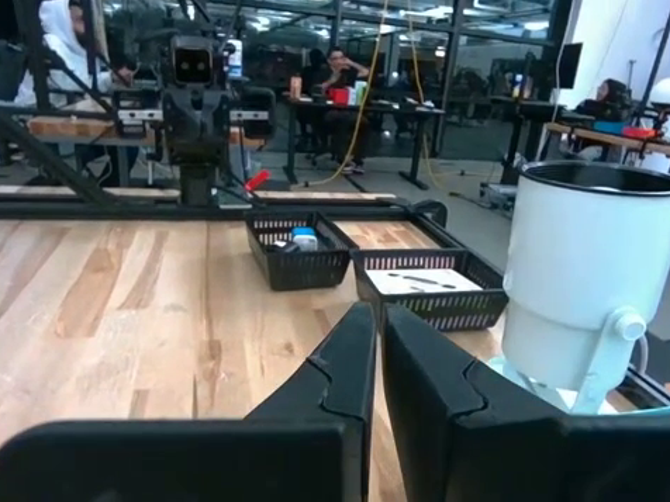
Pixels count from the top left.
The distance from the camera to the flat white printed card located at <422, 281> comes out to 0.5 m.
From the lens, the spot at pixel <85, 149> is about 1.6 m away.
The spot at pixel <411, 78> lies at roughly 4.5 m from the camera.
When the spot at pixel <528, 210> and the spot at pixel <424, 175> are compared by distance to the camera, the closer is the spot at pixel <528, 210>.
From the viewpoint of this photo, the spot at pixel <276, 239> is 0.6 m away.
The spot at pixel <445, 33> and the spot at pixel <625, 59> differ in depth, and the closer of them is the spot at pixel <625, 59>.
